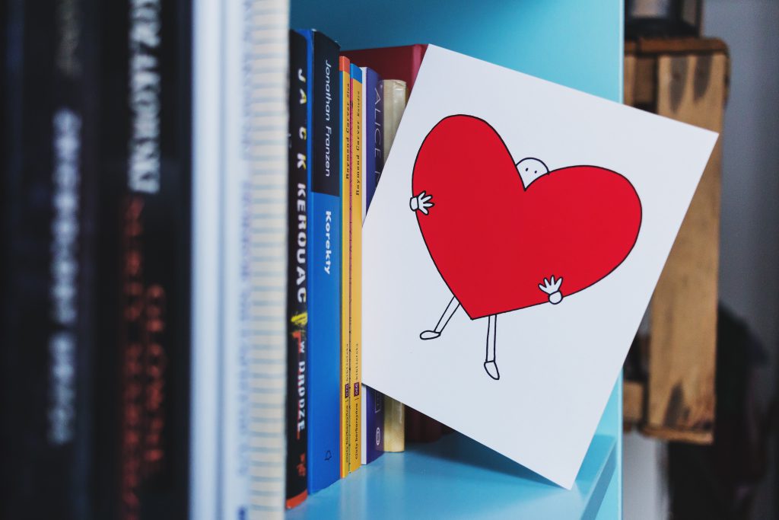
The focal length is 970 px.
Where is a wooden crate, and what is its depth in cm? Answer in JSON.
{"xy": [692, 250], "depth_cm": 74.3}
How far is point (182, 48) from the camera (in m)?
0.327
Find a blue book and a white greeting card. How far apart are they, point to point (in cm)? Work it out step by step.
Blue book: pixel (323, 263), depth ≈ 44.3 cm
White greeting card: pixel (518, 254), depth ≈ 47.9 cm
Offset in the image plane ≈ 9.4 cm
Depth offset = 47.9 - 44.3 = 3.6 cm
Straight-line distance = sqrt(offset in the image plane^2 + depth offset^2) = sqrt(9.4^2 + 3.6^2) = 10.1 cm
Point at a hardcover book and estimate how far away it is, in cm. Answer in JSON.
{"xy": [344, 259], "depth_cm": 46.8}
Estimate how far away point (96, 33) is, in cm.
31.2
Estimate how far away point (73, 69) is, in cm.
30.6
